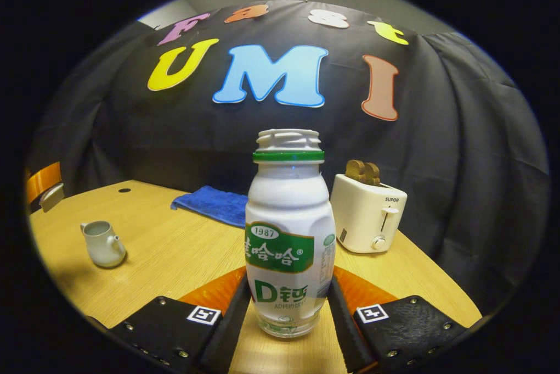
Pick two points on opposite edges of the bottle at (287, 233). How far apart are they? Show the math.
Real size ≈ 5.0 cm
Edge pixels: (244, 233), (334, 233)
Size in pixels = 334 - 244 = 90 px
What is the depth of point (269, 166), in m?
0.087
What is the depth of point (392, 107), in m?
0.459
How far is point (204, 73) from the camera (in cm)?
43.7
